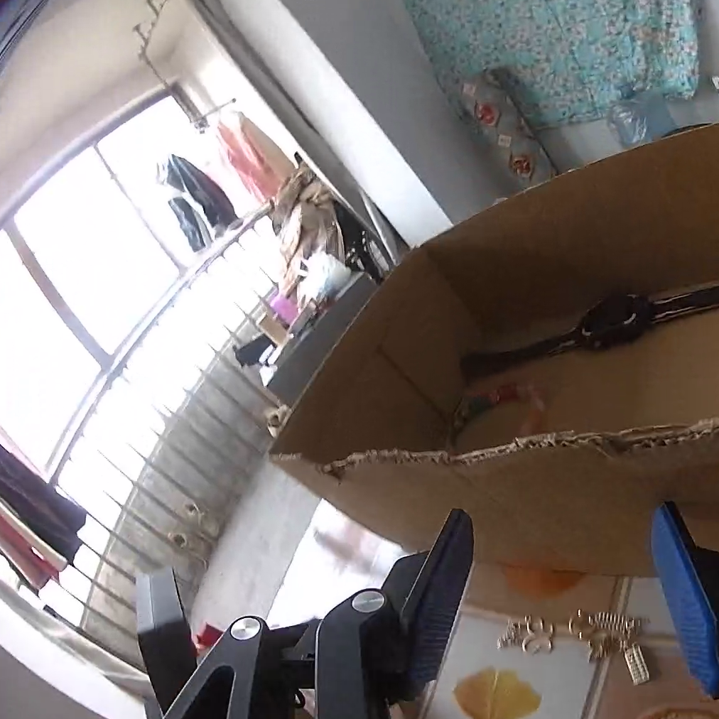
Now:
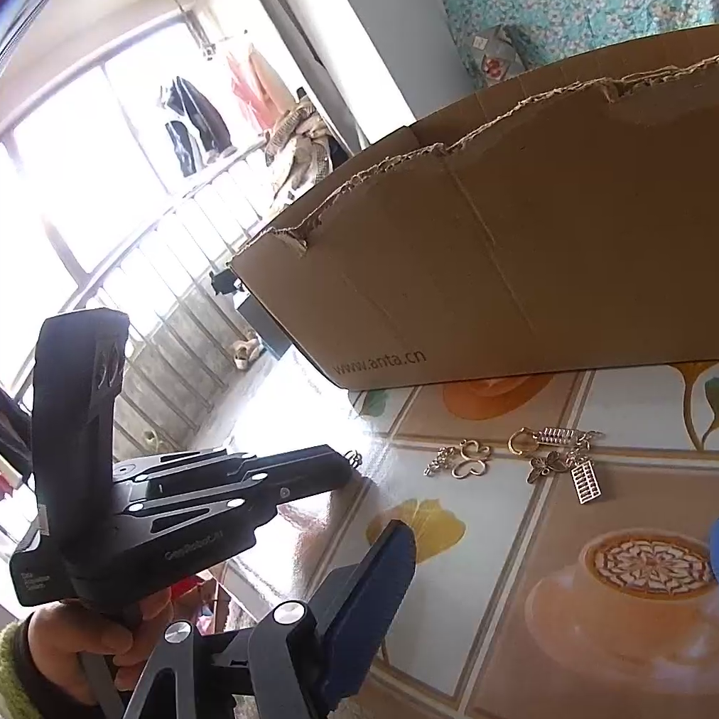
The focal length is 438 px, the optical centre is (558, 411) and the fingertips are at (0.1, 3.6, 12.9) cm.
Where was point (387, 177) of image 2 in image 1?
[402, 467]
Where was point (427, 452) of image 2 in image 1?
[496, 624]
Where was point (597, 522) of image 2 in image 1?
[647, 698]
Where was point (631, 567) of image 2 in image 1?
out of view
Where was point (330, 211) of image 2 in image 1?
[354, 468]
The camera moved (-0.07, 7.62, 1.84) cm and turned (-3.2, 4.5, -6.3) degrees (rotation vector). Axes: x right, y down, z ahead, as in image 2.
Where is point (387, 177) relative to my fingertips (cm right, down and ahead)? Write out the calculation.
In image 1: (402, 467)
Lens distortion: too large to triangulate
Depth ≈ 12.4 cm
Right of the camera ≈ -5.7 cm
Down from the camera ≈ -7.8 cm
From the fingertips = (right, down, depth) - fingertips = (-5.7, -7.8, 12.4) - (0.1, 3.6, 12.9) = (-5.8, -11.4, -0.5) cm
If I closed now, would that point be between the fingertips? no
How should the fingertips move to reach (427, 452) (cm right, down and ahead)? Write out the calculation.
In image 1: (496, 624)
Lens distortion: too large to triangulate
Depth ≈ 19.1 cm
Right of the camera ≈ -5.9 cm
Down from the camera ≈ 1.9 cm
From the fingertips = (right, down, depth) - fingertips = (-5.9, 1.9, 19.1) - (0.1, 3.6, 12.9) = (-6.0, -1.7, 6.2) cm
If I closed now, would that point be between the fingertips? no
